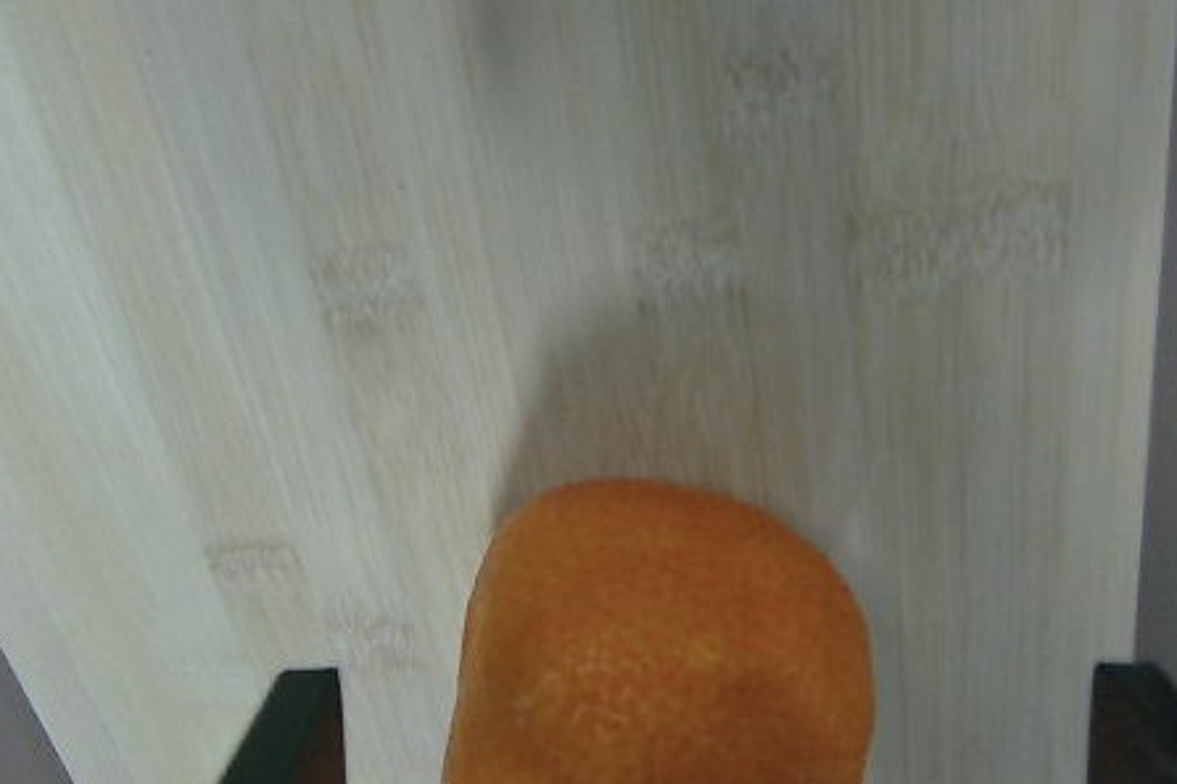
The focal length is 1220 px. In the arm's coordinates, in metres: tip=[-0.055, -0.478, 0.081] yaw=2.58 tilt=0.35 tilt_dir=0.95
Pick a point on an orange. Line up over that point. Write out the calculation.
Orange: at (666, 714)
Going straight down, the gripper lands at: (687, 385)
Offset right in the picture ~ -0.006 m
Offset up in the picture ~ -0.021 m
Picture right, in the arm's axes = (cos(yaw), sin(yaw)) = (cos(2.58), sin(2.58)) = (-0.846, 0.533)
Picture up, in the arm's axes = (-sin(yaw), cos(yaw)) = (-0.533, -0.846)
Move = offset right * picture right + offset up * picture up = -0.006 * (-0.846, 0.533) + (-0.021) * (-0.533, -0.846) = (0.016, 0.015) m
Goal = tip + move = (-0.055, -0.478) + (0.016, 0.015) = (-0.039, -0.463) m
Length of the move = sqrt(0.016**2 + 0.015**2) = 0.022 m
Lined up before moving (within 0.02 m)? 0.022 >= 0.02, so no
